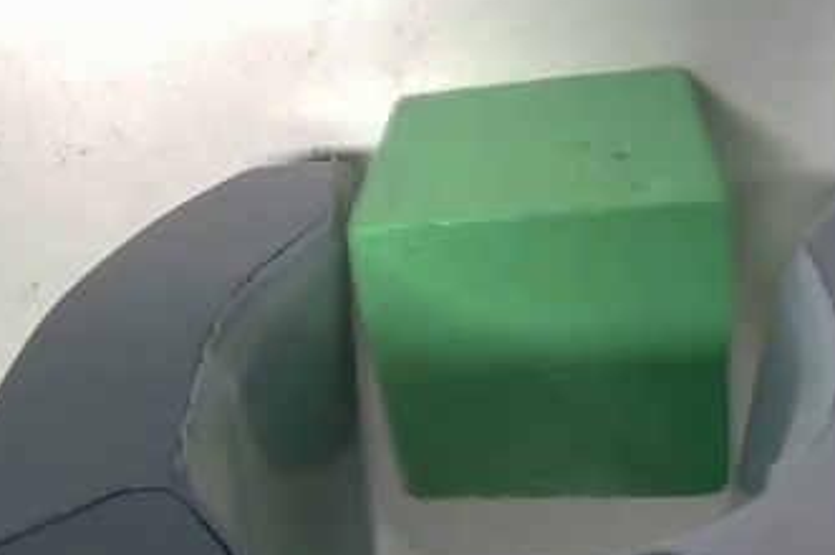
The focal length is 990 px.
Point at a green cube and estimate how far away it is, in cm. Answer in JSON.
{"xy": [548, 291], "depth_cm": 10.3}
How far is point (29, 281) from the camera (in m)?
0.171
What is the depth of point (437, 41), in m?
0.135
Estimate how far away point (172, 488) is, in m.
0.075
